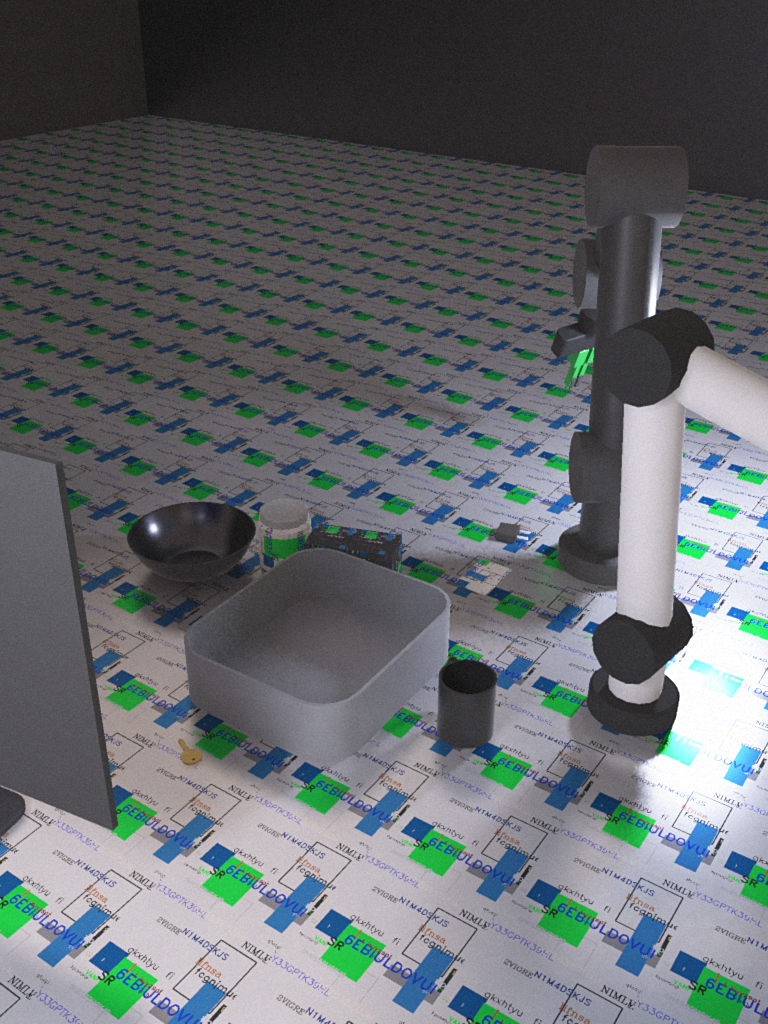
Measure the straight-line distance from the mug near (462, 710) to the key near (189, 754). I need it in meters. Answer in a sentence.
I get 0.33 m.

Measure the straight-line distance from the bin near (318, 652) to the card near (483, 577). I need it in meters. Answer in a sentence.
I get 0.31 m.

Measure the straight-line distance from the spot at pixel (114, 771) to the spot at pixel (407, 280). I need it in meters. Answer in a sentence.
I get 1.97 m.

